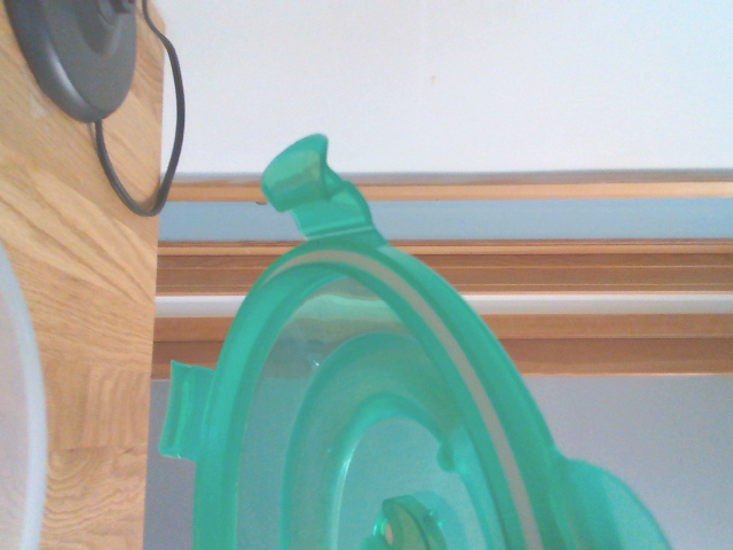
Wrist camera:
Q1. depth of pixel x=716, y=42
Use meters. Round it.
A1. 0.66

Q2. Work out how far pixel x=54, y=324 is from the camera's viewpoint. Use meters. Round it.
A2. 0.39

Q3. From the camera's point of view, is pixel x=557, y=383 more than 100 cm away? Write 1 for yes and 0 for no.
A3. 1

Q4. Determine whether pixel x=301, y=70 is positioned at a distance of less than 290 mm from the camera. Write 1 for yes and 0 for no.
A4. 0

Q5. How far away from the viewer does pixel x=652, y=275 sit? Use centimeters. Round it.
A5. 169

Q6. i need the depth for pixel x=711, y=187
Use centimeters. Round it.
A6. 91

